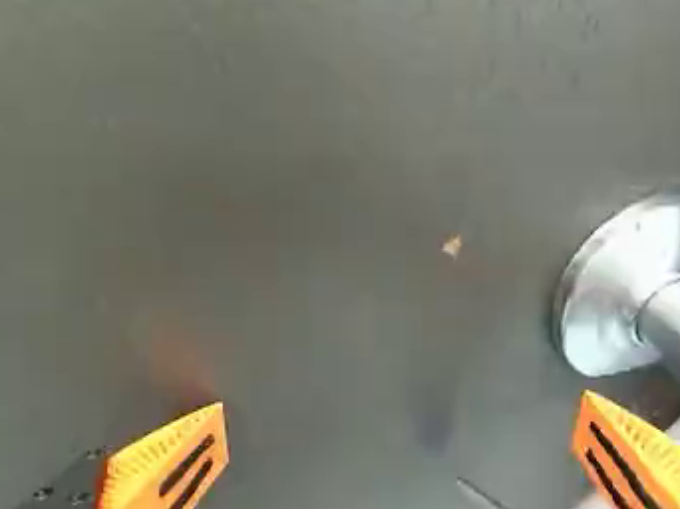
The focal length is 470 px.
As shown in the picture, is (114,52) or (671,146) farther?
(671,146)

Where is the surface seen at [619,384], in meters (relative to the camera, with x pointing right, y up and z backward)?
(0.143, -0.066, -0.223)

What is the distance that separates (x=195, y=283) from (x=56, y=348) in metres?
0.04

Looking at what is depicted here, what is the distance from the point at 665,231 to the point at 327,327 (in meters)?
0.14

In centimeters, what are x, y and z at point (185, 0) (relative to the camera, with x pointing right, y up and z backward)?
(-3.9, 6.4, -13.4)

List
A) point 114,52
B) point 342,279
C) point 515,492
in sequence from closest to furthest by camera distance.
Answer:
1. point 114,52
2. point 342,279
3. point 515,492

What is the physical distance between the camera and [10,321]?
14.2 centimetres

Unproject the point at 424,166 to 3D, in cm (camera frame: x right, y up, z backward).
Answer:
(2.9, 2.9, -16.1)

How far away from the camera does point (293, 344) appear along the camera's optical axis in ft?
0.57

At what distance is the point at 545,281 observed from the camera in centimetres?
18.9

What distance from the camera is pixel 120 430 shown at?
0.16m

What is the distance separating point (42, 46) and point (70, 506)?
11.4cm

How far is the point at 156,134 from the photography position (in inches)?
5.64

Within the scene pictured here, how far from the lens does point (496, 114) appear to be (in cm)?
16.0

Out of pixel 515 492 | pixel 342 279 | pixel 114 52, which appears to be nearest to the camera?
pixel 114 52

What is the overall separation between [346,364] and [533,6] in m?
0.14

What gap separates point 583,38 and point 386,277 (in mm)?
103

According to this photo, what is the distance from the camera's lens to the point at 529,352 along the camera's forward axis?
0.661ft

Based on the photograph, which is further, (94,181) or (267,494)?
(267,494)

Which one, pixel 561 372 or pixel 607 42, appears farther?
pixel 561 372

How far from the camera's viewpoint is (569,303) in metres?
0.19

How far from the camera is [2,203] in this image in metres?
0.14

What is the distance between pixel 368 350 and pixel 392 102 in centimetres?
9.1
